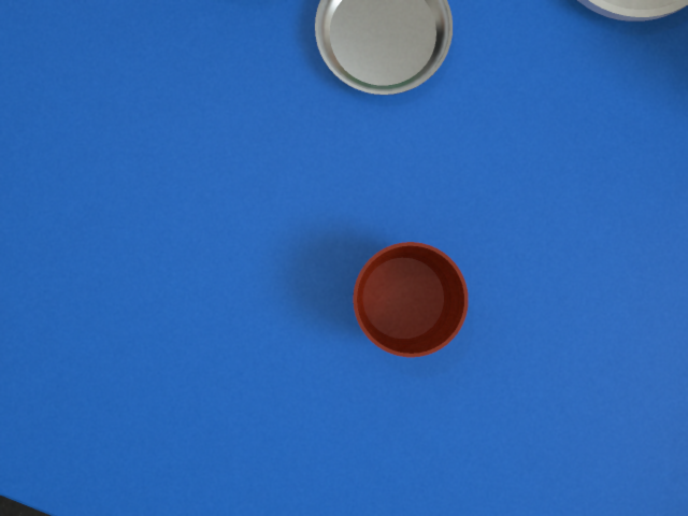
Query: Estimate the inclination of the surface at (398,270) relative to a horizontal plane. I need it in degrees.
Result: 0
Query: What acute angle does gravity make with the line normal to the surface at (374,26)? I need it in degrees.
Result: 0
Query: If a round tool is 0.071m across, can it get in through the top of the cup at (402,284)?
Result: No
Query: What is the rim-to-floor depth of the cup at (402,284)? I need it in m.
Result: 0.035
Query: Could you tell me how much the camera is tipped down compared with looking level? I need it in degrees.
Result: 87
